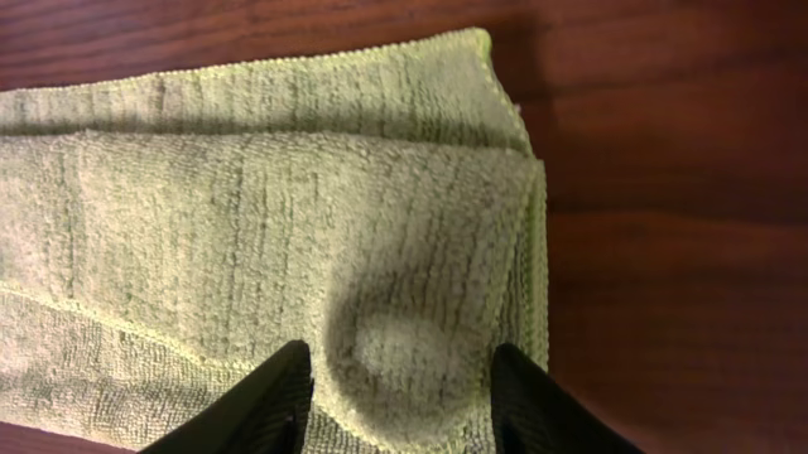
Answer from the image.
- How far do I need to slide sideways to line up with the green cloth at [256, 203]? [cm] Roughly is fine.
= left: 4
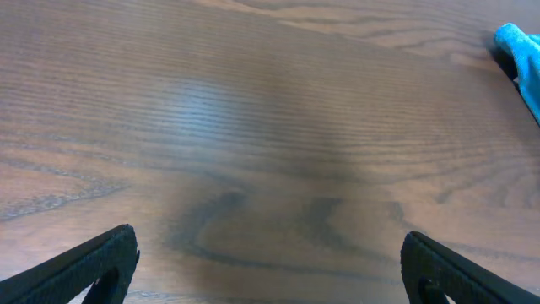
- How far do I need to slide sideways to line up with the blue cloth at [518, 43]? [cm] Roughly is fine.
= right: 30
